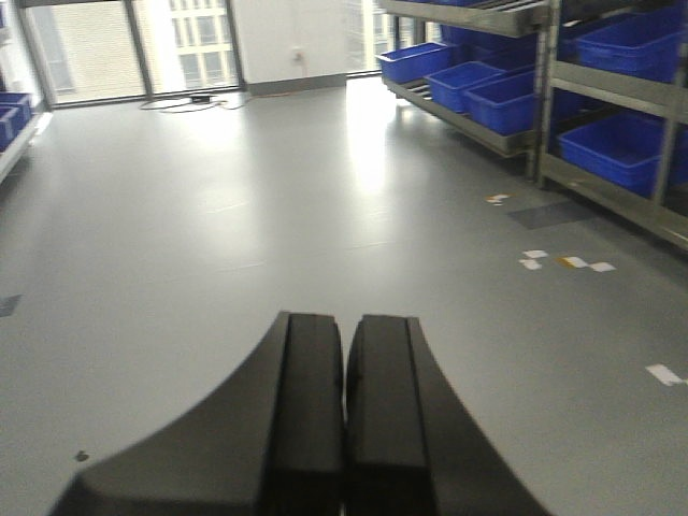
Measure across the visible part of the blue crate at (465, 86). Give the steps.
Actual size: about 40.6 cm
Edges: (433, 98), (502, 73)
Size in pixels = sqrt((502 - 433)^2 + (98 - 73)^2) = 73 px
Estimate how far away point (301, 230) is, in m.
2.183
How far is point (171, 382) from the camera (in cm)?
142.8
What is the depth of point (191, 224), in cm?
231.6
